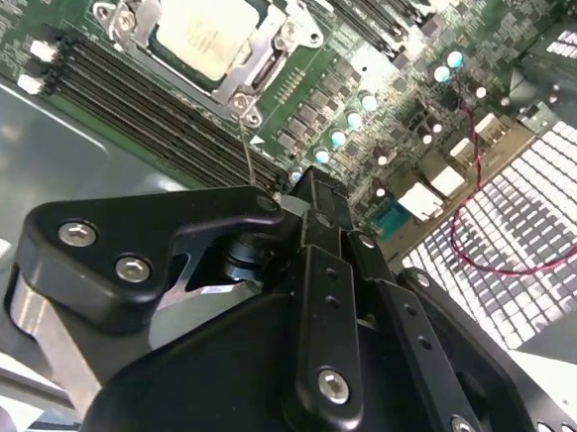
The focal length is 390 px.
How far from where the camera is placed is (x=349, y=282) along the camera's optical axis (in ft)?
0.311

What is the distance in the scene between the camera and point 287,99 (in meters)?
0.228

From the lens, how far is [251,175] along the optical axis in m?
0.245

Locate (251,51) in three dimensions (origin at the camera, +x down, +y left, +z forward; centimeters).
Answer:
(-8.8, 2.0, 20.9)

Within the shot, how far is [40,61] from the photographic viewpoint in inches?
8.01

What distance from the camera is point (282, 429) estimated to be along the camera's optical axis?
0.060 m

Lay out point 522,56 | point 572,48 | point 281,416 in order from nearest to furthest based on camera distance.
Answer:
point 281,416 < point 572,48 < point 522,56

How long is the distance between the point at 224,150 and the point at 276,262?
0.474ft

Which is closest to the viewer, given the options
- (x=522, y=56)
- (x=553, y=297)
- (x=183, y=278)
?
(x=183, y=278)

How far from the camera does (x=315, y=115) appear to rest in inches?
8.90

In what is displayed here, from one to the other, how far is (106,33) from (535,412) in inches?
9.50

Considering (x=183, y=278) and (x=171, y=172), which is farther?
(x=171, y=172)

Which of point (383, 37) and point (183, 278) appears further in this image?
point (383, 37)

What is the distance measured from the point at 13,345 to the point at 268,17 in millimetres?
180

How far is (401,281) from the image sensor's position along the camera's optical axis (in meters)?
0.117

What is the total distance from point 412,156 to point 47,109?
22.1 cm

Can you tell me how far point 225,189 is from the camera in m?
0.110

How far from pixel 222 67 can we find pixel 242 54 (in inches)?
0.51

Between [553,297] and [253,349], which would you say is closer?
[253,349]

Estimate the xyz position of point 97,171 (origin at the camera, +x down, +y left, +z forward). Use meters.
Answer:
(-0.028, 0.119, 0.245)

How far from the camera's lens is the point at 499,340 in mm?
163

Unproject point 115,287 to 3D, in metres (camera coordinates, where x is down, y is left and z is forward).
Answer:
(0.012, 0.030, 0.067)

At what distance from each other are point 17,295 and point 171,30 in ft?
0.555
